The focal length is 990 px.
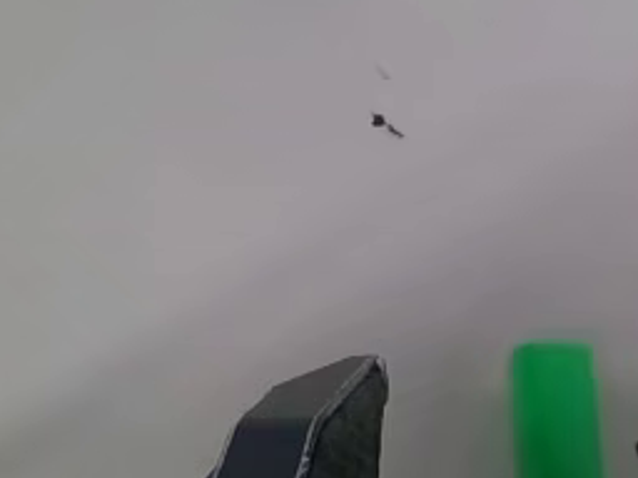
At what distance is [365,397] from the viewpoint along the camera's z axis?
0.285 ft

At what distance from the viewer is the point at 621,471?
10.9 cm

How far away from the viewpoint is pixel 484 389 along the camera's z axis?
4.67 inches

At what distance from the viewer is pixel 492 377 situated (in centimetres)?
11.9

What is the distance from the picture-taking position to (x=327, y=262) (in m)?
0.13

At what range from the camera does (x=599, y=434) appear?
0.11 m

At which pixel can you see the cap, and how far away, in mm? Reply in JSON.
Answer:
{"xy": [561, 471], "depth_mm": 102}

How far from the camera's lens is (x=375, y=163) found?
5.70 inches

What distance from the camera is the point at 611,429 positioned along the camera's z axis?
11.3 centimetres
